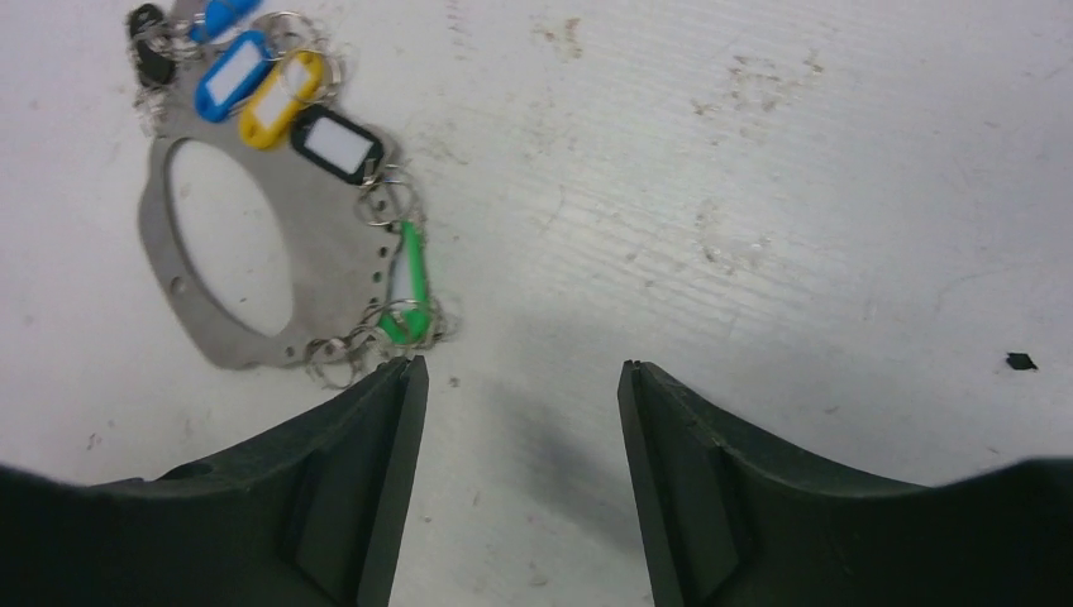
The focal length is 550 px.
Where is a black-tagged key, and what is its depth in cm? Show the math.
Pixel: (333, 142)
Opposite edges: (324, 168), (350, 122)
Span in the image = √((350 - 324)² + (168 - 122)²) = 53 px
Actual span ≈ 2.1 cm
Distance = focal length · actual span / span in the image = 550 · 2.1 / 53 = 21.8 cm
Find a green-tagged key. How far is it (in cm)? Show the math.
Pixel: (408, 319)
Opposite edges: (400, 344), (422, 244)
Span in the image = √((422 - 400)² + (344 - 244)²) = 102 px
Actual span ≈ 3.8 cm
Distance = focal length · actual span / span in the image = 550 · 3.8 / 102 = 20.5 cm
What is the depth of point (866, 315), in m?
0.153
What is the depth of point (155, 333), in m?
0.254
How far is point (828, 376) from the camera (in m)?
0.155
